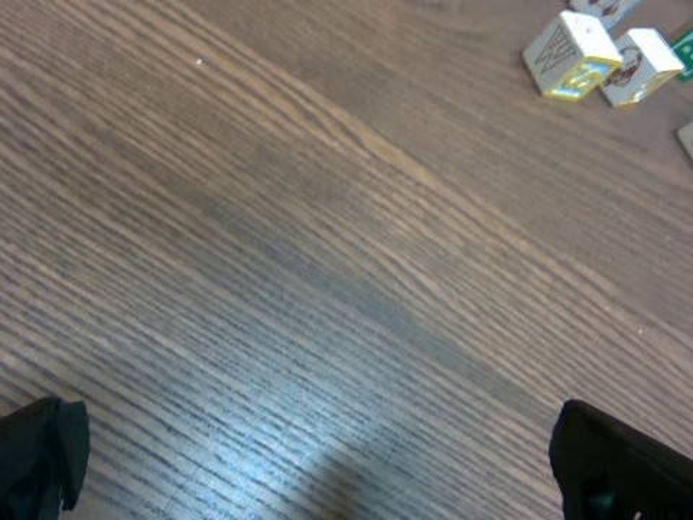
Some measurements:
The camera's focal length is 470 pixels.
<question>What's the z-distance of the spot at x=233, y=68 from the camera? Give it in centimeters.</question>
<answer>17.8 cm</answer>
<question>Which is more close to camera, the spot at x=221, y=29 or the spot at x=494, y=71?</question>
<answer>The spot at x=221, y=29</answer>
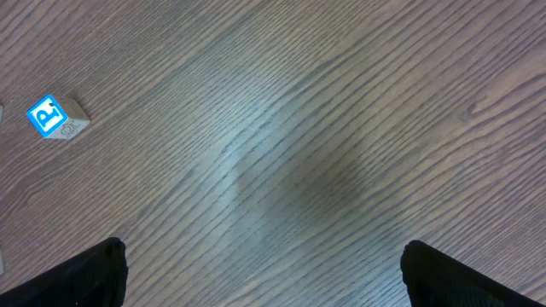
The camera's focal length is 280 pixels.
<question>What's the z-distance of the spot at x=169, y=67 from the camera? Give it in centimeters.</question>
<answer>27.2 cm</answer>
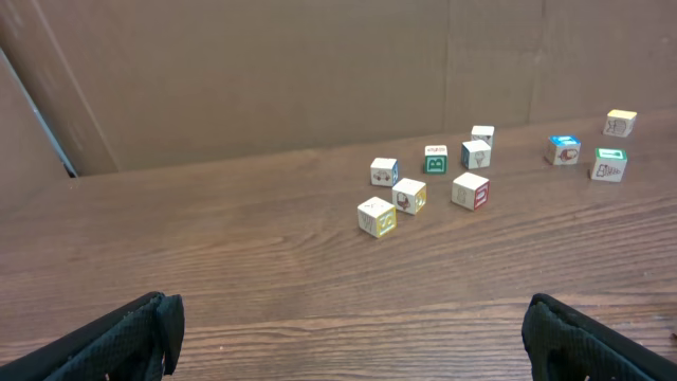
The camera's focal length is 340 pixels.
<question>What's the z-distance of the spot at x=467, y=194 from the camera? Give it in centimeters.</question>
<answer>39.8 cm</answer>
